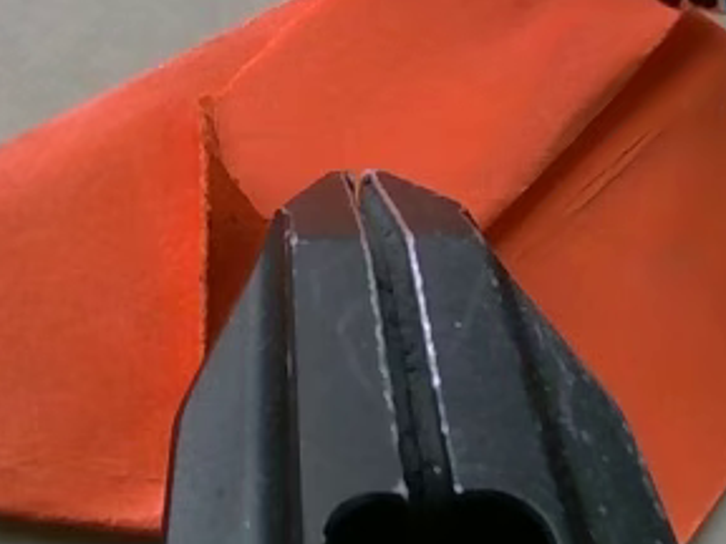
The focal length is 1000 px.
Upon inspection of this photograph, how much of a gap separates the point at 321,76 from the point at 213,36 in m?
0.018

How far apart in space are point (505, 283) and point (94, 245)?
0.046 m

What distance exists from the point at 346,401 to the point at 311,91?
5.7 cm

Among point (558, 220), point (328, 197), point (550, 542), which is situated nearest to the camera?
point (550, 542)

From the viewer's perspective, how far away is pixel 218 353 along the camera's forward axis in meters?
0.072

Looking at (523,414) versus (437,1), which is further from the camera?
(437,1)

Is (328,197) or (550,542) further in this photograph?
(328,197)

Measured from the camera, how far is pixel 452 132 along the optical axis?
4.62 inches

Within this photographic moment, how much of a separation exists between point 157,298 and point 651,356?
0.057m

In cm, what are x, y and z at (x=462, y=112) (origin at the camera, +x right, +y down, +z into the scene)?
(1.2, -1.9, 11.9)

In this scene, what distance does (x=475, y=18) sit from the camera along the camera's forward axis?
0.129m

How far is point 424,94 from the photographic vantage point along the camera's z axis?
0.119m

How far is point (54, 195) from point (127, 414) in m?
0.027

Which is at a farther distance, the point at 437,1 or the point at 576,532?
the point at 437,1

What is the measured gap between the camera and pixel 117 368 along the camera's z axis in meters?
0.091

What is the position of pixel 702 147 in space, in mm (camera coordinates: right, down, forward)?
(44, -17, 132)

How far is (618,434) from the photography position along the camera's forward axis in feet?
0.224

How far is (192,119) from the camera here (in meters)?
0.114

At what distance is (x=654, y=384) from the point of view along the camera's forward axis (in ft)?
0.378

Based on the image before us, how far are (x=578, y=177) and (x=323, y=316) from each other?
6.1 cm

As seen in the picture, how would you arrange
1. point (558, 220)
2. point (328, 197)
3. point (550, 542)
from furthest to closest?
point (558, 220) → point (328, 197) → point (550, 542)

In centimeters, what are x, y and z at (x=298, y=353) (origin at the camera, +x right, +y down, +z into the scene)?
(-0.4, 0.5, 6.7)

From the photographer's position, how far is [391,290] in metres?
0.072
